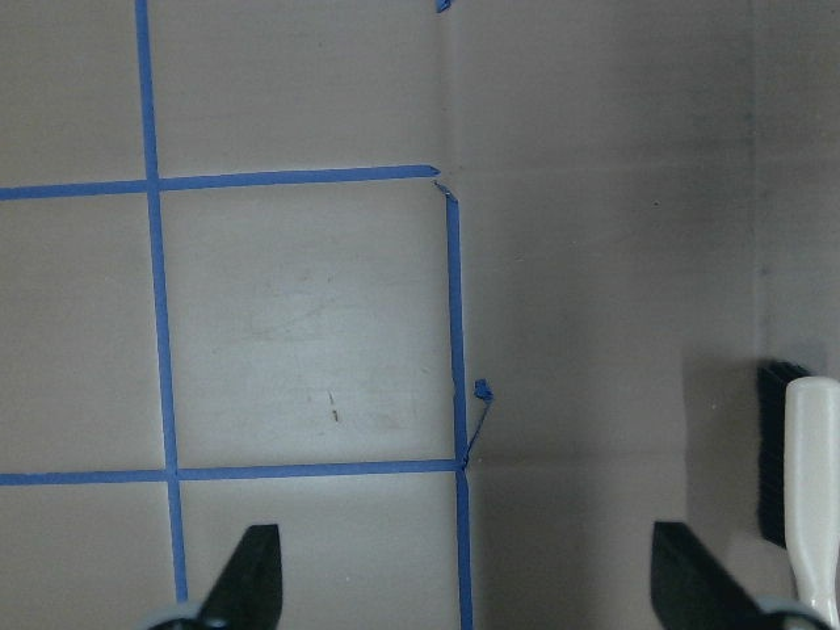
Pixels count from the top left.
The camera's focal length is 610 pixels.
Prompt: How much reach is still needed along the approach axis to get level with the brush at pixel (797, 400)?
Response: Approx. 270 millimetres

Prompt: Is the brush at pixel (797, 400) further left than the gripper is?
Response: Nope

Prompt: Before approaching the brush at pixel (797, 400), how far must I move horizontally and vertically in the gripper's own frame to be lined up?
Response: Right 250 millimetres; down 32 millimetres

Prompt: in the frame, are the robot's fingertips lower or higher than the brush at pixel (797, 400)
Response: Lower

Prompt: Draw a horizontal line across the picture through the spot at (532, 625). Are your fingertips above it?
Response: Yep

